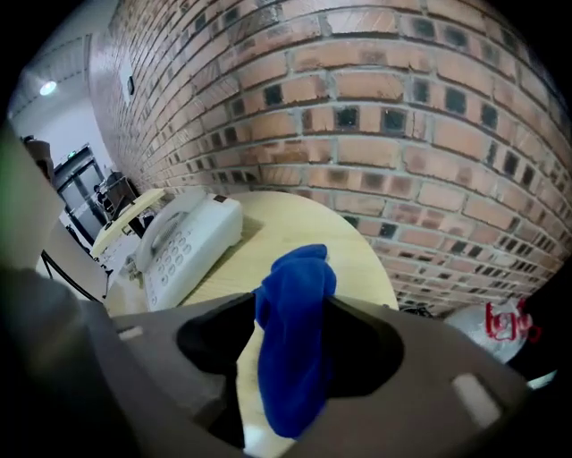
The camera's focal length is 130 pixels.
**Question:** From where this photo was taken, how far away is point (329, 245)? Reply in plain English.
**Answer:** Close to 7.9 inches.

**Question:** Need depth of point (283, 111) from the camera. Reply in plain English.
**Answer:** 8.9 inches from the camera.

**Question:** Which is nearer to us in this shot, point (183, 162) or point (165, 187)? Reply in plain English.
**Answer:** Point (183, 162), it seems.

